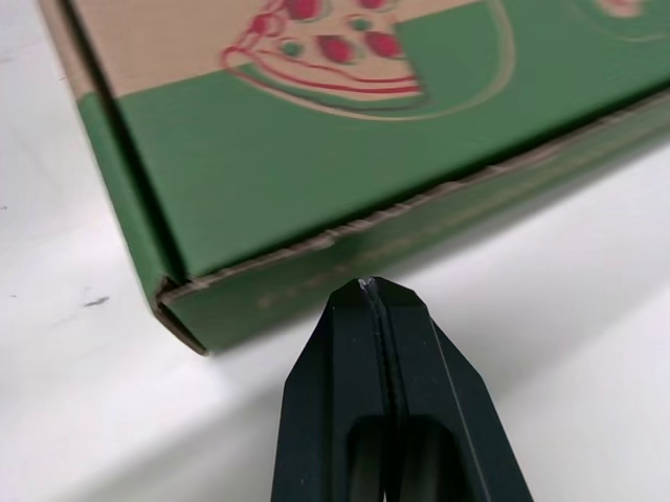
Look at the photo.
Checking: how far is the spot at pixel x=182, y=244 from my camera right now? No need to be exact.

Approximately 8 cm.

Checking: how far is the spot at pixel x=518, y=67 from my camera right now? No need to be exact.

Approximately 10 cm.

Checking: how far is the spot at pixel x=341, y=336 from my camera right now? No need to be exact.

Approximately 7 cm.

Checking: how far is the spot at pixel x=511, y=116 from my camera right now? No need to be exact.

Approximately 10 cm.

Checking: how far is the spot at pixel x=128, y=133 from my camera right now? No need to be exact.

Approximately 9 cm.

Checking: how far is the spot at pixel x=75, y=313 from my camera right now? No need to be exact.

Approximately 11 cm.

